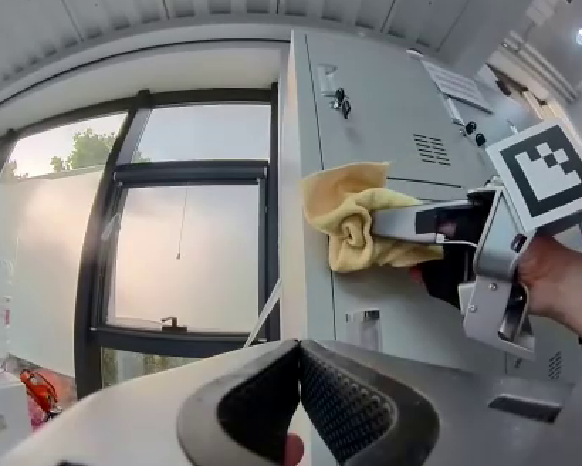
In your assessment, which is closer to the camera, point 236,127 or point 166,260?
point 166,260

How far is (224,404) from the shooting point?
0.051 m

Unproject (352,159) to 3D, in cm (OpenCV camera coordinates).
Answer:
(8.8, -10.4, 29.0)

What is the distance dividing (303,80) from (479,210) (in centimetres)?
35.0

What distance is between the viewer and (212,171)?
1.011m

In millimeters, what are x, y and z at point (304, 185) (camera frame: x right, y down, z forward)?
(14, -48, 212)

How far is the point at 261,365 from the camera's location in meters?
0.073

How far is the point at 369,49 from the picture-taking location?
41.2 cm

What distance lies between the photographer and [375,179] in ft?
0.701

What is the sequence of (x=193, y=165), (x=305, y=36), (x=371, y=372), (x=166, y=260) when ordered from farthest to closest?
(x=193, y=165) → (x=166, y=260) → (x=305, y=36) → (x=371, y=372)

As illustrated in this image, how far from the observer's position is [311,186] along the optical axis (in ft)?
0.697

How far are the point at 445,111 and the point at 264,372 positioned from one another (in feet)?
1.807

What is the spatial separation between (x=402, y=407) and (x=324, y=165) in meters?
0.274

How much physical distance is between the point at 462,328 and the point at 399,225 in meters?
0.199

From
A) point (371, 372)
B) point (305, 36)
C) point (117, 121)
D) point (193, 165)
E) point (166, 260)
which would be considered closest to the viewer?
point (371, 372)

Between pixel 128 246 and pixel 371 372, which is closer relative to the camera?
pixel 371 372

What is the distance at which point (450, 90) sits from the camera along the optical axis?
0.402 m

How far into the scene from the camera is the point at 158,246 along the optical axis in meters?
0.905

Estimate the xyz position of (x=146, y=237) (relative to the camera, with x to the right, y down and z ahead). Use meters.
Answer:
(-0.687, 0.022, 0.913)

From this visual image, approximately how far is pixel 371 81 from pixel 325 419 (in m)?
0.500

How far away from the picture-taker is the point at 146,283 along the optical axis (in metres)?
0.853

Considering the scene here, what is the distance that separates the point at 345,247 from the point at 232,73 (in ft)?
4.852

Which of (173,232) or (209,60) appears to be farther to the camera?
(209,60)
